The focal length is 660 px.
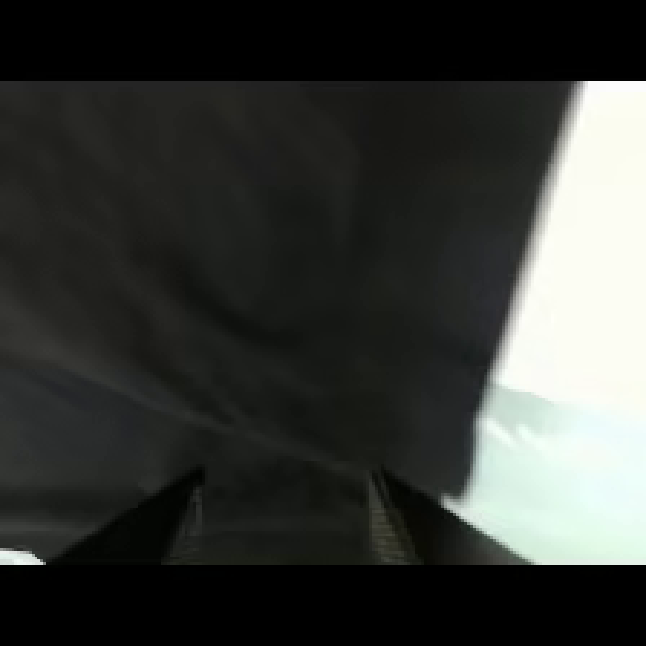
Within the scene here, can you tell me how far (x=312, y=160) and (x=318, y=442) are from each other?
4.63 inches

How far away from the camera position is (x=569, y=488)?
22.8 cm

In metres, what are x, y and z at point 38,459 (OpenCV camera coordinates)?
(-0.123, 0.052, 0.338)

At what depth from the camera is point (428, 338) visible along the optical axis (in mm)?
211

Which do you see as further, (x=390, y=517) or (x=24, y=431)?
(x=24, y=431)

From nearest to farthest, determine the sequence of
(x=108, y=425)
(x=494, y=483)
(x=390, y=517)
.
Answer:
(x=390, y=517) < (x=494, y=483) < (x=108, y=425)

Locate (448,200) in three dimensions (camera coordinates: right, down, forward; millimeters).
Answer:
(46, -43, 180)

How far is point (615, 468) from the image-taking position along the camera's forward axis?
0.706ft

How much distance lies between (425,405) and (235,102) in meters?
0.117

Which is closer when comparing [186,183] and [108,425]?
[186,183]

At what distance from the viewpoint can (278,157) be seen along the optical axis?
0.193 metres

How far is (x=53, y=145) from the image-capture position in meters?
0.225

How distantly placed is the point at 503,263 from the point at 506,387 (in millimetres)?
47

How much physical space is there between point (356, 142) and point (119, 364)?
0.497 feet

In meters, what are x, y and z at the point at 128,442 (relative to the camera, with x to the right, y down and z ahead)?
(-0.074, 0.041, 0.320)

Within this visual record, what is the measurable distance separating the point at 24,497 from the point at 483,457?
23.8cm

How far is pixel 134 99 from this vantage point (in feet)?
0.659

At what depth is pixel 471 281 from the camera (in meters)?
0.192

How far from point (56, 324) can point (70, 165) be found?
0.265 ft

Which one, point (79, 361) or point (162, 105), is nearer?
point (162, 105)

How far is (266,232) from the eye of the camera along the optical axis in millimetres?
211

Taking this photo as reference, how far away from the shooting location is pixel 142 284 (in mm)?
249

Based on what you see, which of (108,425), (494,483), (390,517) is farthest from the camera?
(108,425)
